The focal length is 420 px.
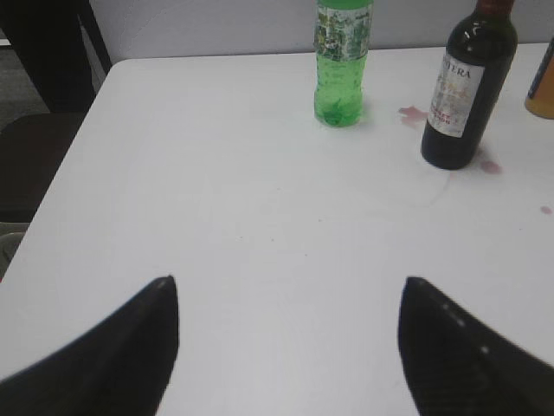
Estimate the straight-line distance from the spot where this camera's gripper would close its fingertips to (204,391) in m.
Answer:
0.273

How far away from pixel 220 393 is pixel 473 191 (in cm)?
34.8

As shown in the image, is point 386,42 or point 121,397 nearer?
point 121,397

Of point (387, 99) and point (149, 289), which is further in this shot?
point (387, 99)

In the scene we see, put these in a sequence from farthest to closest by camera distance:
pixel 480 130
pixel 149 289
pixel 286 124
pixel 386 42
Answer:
1. pixel 386 42
2. pixel 286 124
3. pixel 480 130
4. pixel 149 289

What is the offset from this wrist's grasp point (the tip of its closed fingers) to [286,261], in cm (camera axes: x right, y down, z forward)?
(0.5, 3.5, 31.6)

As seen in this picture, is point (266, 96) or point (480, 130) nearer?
point (480, 130)

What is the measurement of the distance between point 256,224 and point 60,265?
208 mm

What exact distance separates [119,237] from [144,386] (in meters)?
0.399

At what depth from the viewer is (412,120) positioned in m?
0.587

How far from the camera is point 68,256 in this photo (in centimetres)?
45.2

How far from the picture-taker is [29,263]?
1.471 ft

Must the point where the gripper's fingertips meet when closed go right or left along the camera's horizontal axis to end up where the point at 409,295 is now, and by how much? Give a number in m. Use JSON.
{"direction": "right", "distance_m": 0.031}

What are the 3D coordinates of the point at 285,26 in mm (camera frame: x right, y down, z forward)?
(9, -276, 697)

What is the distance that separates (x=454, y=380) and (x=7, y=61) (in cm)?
292.7

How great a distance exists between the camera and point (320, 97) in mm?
565

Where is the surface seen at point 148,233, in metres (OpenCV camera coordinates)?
(-0.145, 0.042, 0.469)

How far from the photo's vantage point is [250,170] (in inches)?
20.91

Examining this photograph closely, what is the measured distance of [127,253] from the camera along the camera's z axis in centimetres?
45.1

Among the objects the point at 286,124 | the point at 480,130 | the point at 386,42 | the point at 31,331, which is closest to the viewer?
the point at 31,331

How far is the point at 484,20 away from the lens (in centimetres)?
40.2

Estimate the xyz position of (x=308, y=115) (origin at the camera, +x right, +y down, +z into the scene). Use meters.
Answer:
(0.041, -0.114, 0.605)

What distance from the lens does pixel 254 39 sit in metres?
0.713

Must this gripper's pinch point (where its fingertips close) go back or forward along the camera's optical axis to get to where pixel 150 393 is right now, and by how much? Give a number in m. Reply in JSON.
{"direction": "back", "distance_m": 0.021}

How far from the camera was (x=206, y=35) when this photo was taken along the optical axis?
2.323 ft

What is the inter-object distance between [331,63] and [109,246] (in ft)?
1.085

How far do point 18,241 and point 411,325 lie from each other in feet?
3.327
